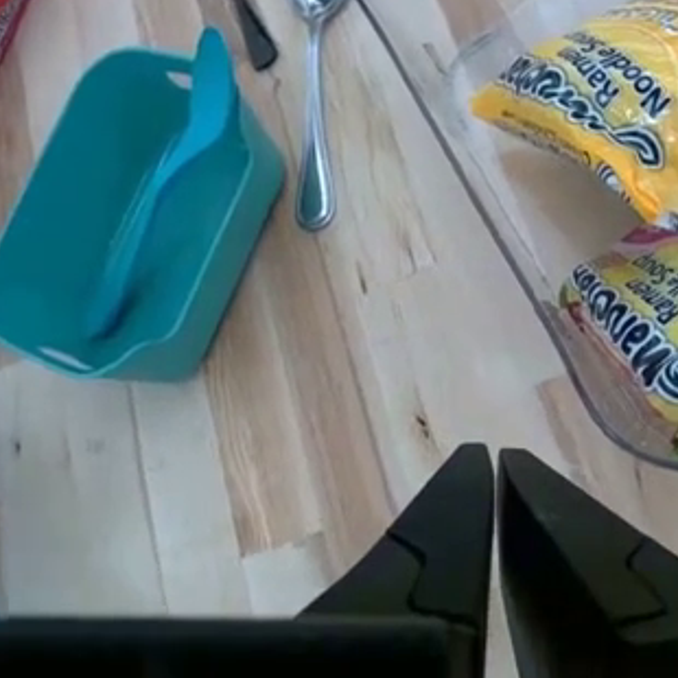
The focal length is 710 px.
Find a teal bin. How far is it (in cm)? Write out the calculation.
Position in the image: (125, 112)
Edge pixels: (33, 170), (238, 273)
Size in the image = √((238 - 33)² + (273 - 170)²) = 229 px
Actual size ≈ 11.5 cm
Depth = focal length × actual size / size in the image = 710 × 11.5 / 229 = 35.7 cm
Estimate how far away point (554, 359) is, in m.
0.303
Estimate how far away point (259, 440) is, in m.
0.339
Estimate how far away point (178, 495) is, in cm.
34.6
